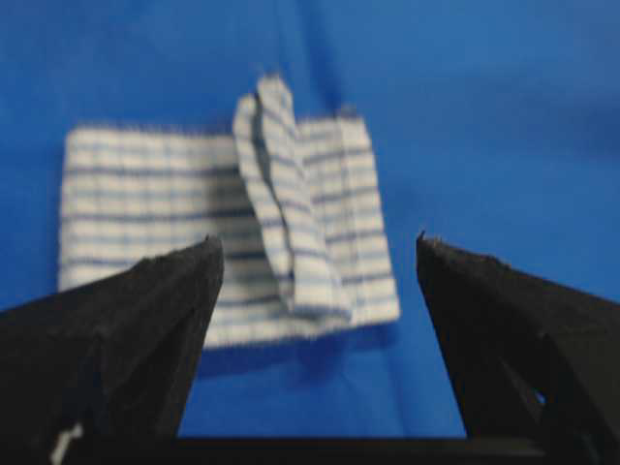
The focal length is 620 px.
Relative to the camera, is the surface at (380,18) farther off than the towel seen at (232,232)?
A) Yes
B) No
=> A
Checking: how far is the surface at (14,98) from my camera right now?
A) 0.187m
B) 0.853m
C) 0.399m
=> C
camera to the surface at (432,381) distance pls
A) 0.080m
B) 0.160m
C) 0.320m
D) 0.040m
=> C
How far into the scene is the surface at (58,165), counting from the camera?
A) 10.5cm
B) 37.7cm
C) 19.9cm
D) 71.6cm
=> B
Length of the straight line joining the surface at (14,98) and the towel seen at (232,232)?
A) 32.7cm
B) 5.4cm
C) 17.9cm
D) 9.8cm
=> C
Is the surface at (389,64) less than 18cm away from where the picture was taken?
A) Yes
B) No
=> B
